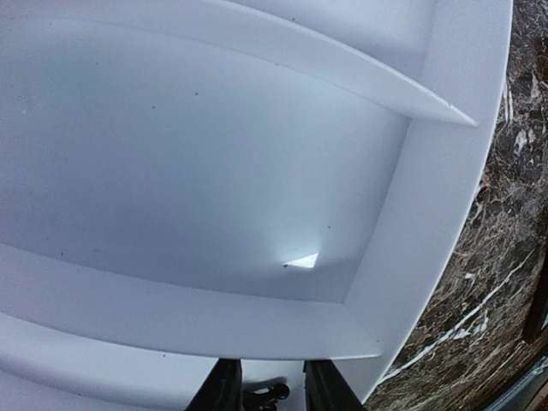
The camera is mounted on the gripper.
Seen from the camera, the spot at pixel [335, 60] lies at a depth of 2.5 in.
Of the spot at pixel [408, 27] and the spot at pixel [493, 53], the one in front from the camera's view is the spot at pixel [493, 53].
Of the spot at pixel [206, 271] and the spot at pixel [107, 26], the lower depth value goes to the spot at pixel [107, 26].
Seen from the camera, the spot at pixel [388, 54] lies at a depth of 3.3 in.
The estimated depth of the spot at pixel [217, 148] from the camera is 3.3 in.
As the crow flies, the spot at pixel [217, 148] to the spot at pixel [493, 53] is 3.5 in.
